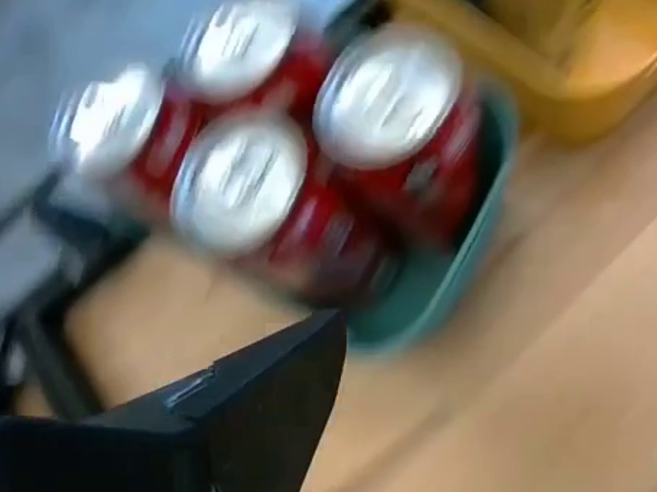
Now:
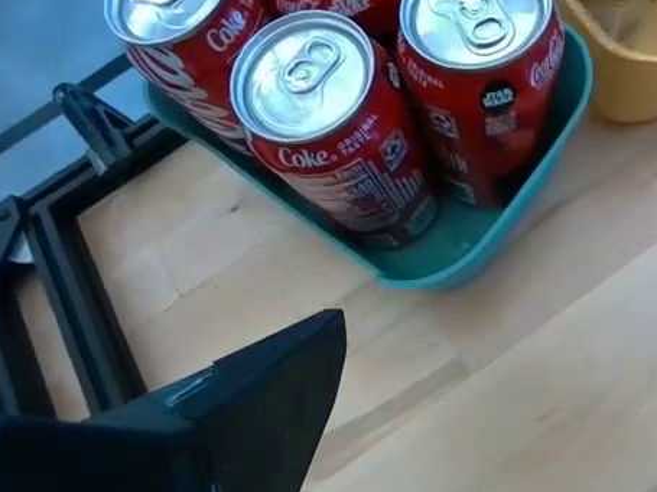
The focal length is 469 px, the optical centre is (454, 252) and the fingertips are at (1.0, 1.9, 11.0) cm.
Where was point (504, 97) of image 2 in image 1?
[426, 173]
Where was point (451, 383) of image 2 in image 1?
[437, 429]
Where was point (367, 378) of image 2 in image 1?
[356, 439]
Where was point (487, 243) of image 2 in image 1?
[445, 291]
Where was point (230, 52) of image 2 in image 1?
[169, 174]
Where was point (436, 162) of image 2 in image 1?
[388, 224]
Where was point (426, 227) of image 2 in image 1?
[392, 281]
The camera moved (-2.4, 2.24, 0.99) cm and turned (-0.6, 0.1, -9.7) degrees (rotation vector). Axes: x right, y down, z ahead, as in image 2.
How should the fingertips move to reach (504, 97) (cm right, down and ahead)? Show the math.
Match in image 1: (426, 173)
Lens distortion: small
Corrected for the turn = (426, 173) rotated by (0.6, -0.1, 9.7) degrees = (439, 164)
Disparity in y = 164 - 97 = 67 px
Pixels from centre = 164 - 252 = -88 px
Depth = (focal length * move down - pixels from centre * move ahead) / disparity = (469 * 2.24 - (-88) * 0.99) / 67 = (1050.56 - (-87.12)) / 67 = 1137.68 / 67 = 17.0 cm
Right of the camera = (x - centre x) * depth / focal length = (504 - 454) * 17.0 / 469 = 1.8 cm
Down from the camera = (y - centre y) * depth / focal length = (97 - 252) * 17.0 / 469 = -5.6 cm
From the fingertips = (right, down, depth) - fingertips = (1.8, -5.6, 17.0) - (1.0, 1.9, 11.0) = (0.8, -7.5, 6.0) cm
Between the fingers? no
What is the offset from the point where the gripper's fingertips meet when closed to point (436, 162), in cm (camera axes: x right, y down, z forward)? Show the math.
Match in image 1: (388, 224)
Lens distortion: small
Corrected for the turn = (388, 224) rotated by (0.6, -0.1, 9.7) degrees = (393, 208)
Disparity in y = 208 - 162 = 46 px
Pixels from centre = 208 - 252 = -44 px
Depth = (focal length * move down - pixels from centre * move ahead) / disparity = (469 * 2.24 - (-44) * 0.99) / 46 = (1050.56 - (-43.56)) / 46 = 1094.12 / 46 = 23.8 cm
Right of the camera = (x - centre x) * depth / focal length = (436 - 454) * 23.8 / 469 = -0.9 cm
Down from the camera = (y - centre y) * depth / focal length = (162 - 252) * 23.8 / 469 = -4.6 cm
From the fingertips = (right, down, depth) - fingertips = (-0.9, -4.6, 23.8) - (1.0, 1.9, 11.0) = (-1.9, -6.5, 12.8) cm
Between the fingers? no
